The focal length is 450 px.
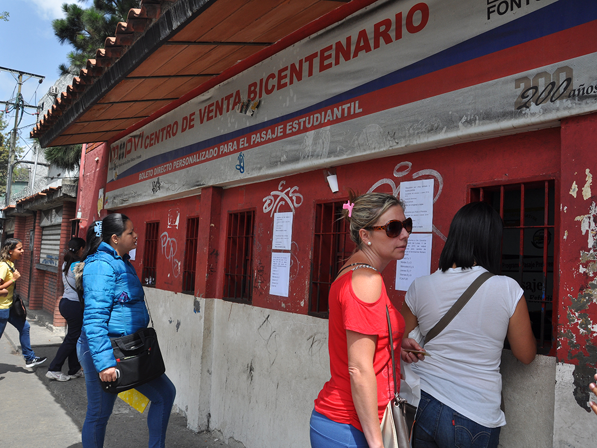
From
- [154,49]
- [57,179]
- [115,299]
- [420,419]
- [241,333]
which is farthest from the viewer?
[57,179]

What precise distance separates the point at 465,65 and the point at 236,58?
9.30 ft

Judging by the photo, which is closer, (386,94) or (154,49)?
(386,94)

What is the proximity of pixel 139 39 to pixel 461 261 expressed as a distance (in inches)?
137

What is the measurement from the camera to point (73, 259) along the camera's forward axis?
258 inches

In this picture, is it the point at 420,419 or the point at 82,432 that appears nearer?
the point at 420,419

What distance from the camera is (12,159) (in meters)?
26.7

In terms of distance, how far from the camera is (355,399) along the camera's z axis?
179cm

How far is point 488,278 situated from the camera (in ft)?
6.88

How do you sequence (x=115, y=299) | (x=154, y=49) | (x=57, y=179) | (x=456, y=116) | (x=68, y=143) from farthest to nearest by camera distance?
(x=57, y=179), (x=68, y=143), (x=154, y=49), (x=115, y=299), (x=456, y=116)

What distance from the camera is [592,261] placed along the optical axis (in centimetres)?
210

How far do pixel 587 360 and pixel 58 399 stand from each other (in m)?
6.03

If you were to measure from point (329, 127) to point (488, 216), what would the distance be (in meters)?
1.78

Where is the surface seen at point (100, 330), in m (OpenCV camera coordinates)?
(-1.38, 0.74, 3.11)

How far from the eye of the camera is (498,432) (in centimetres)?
210

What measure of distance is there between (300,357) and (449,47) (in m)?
2.63

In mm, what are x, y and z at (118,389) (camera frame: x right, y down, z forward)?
(-1271, 1168, 3161)

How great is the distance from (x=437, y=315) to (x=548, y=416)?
765 mm

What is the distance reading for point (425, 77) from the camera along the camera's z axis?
295cm

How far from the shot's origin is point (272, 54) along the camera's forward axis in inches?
177

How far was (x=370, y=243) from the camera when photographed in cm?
207

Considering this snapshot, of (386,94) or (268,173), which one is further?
(268,173)

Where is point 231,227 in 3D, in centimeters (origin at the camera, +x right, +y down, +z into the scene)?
(-78, 5, 524)
